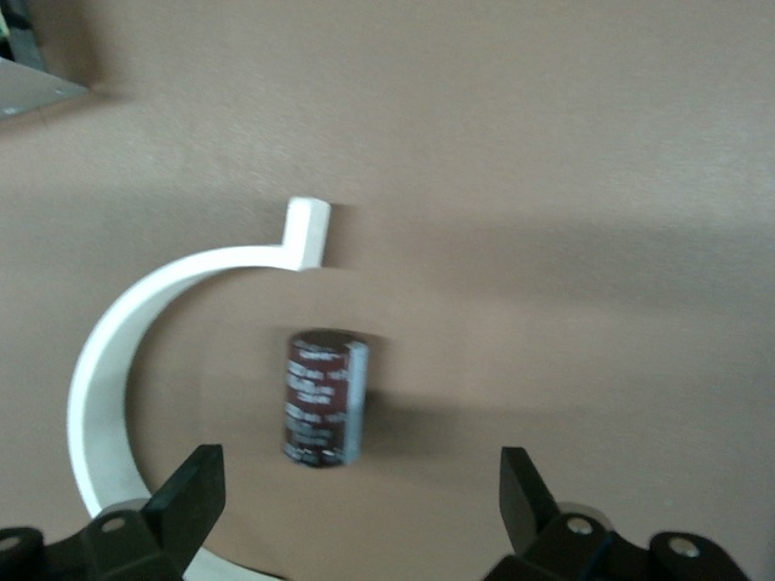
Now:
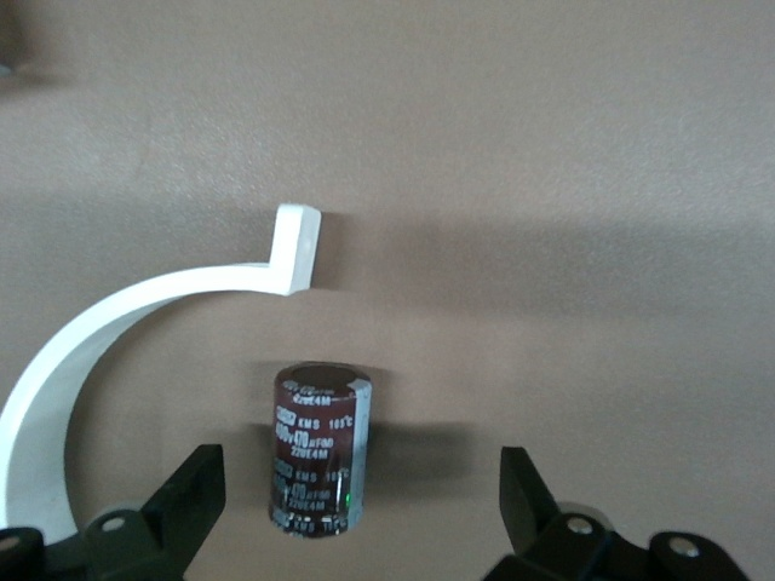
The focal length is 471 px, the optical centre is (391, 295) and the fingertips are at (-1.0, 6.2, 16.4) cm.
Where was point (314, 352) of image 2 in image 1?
[323, 321]
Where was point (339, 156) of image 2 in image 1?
[345, 157]
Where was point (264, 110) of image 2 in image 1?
[284, 119]
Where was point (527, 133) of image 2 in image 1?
[507, 137]
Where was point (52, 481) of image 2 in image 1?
[115, 419]
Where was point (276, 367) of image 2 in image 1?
[292, 331]
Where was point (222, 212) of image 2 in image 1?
[249, 203]
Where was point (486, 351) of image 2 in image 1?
[474, 327]
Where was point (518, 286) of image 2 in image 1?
[505, 273]
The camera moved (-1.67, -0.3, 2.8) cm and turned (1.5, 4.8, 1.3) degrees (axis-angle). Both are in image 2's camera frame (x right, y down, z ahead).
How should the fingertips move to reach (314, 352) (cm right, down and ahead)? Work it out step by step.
Match in image 1: (323, 321)
Lens distortion: small
Corrected for the turn = (323, 321) rotated by (-1.5, -4.8, -1.3) degrees = (283, 336)
Shift in x = 283 - 314 = -31 px
Pixels from centre = 283 - 391 = -108 px
Depth = (focal length * move right - pixels from centre * move ahead) / shift = (471 * (-1.67) - (-108) * 2.8) / (-31) = (-786.57 - (-302.4)) / (-31) = -484.17 / (-31) = 15.6 cm
Right of the camera = (x - centre x) * depth / focal length = (314 - 391) * 15.6 / 471 = -2.6 cm
Down from the camera = (y - centre y) * depth / focal length = (352 - 295) * 15.6 / 471 = 1.9 cm
From the fingertips = (right, down, depth) - fingertips = (-2.6, 1.9, 15.6) - (-1.0, 6.2, 16.4) = (-1.6, -4.3, -0.8) cm
Is that point where the fingertips would close? no
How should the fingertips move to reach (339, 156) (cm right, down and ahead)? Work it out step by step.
Match in image 1: (345, 157)
Lens distortion: small
Corrected for the turn = (345, 157) rotated by (-1.5, -4.8, -1.3) degrees = (302, 170)
Shift in x = 302 - 339 = -37 px
Pixels from centre = 302 - 391 = -89 px
Depth = (focal length * move right - pixels from centre * move ahead) / shift = (471 * (-1.67) - (-89) * 2.8) / (-37) = (-786.57 - (-249.2)) / (-37) = -537.37 / (-37) = 14.5 cm
Right of the camera = (x - centre x) * depth / focal length = (339 - 391) * 14.5 / 471 = -1.6 cm
Down from the camera = (y - centre y) * depth / focal length = (156 - 295) * 14.5 / 471 = -4.3 cm
From the fingertips = (right, down, depth) - fingertips = (-1.6, -4.3, 14.5) - (-1.0, 6.2, 16.4) = (-0.6, -10.5, -1.9) cm
Is that point where the fingertips would close? no
